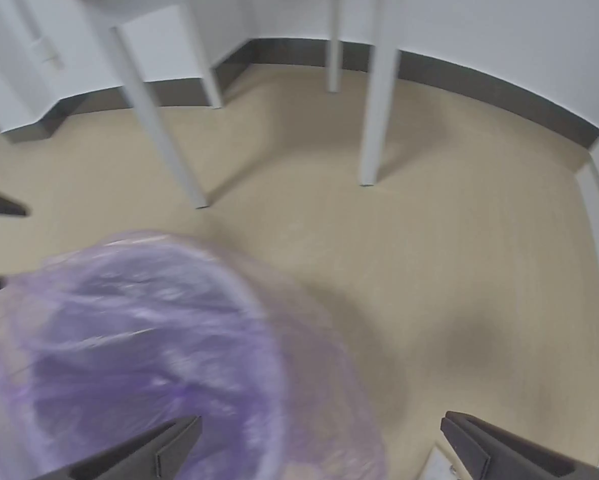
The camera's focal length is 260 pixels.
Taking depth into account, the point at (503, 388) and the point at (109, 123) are 127.0 centimetres apart.
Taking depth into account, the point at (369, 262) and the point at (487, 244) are 24.3 centimetres apart.
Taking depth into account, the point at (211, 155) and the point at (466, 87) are 76.3 centimetres apart.
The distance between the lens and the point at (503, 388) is 29.6 centimetres.
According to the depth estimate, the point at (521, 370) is 30.4 centimetres from the camera.
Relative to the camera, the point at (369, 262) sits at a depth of 43.0 centimetres.
